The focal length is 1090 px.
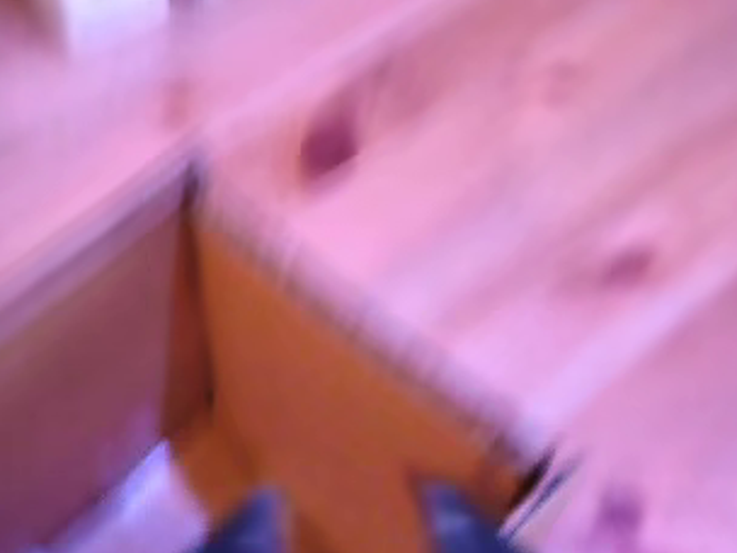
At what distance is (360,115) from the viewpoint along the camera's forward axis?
0.479m

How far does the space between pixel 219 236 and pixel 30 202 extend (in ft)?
0.631

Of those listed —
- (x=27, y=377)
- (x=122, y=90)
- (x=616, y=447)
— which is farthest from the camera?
(x=122, y=90)

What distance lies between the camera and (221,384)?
356 millimetres

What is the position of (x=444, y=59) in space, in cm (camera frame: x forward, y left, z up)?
(49.9, -3.4, 9.9)

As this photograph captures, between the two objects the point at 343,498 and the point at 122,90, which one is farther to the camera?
the point at 122,90

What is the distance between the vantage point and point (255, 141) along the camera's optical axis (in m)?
0.468

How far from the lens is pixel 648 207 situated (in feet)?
1.508

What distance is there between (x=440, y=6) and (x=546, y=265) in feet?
0.492

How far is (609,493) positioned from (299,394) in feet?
0.472

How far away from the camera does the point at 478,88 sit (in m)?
0.491

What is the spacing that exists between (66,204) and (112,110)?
5.3 cm

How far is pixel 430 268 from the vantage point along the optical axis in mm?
437

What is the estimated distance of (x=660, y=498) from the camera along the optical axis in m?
0.389

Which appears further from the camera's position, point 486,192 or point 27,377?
point 486,192

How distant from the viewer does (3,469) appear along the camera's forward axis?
29.8 cm

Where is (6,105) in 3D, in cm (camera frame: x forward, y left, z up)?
(47.1, 15.8, 7.5)

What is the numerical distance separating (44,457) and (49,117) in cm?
20.2

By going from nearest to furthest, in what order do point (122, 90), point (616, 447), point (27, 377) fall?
point (27, 377) → point (616, 447) → point (122, 90)

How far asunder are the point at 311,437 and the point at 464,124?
0.696 feet

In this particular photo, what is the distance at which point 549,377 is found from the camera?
41.3cm

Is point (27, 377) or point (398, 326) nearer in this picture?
point (27, 377)

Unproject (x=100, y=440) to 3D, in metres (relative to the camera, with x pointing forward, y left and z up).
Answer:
(0.334, 0.083, -0.051)
